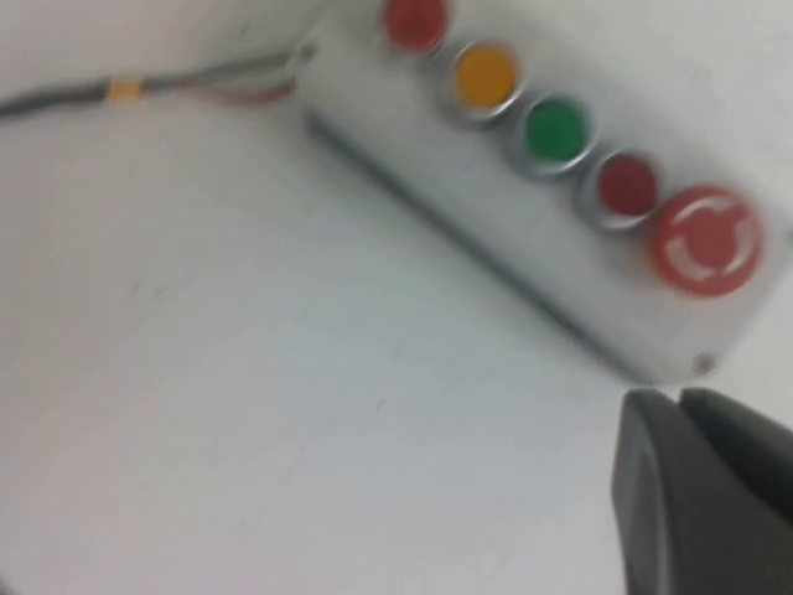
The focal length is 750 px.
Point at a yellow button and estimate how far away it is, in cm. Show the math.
Pixel: (486, 68)
Edge pixels: (486, 44), (486, 108)
Size in pixels = 108 - 44 = 64 px
Real size ~ 2.5 cm
Depth = focal length * real size / size in pixels = 750 * 2.5 / 64 = 29.3 cm
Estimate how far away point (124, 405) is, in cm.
34.1
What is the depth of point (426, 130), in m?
0.288
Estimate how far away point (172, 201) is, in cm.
35.4
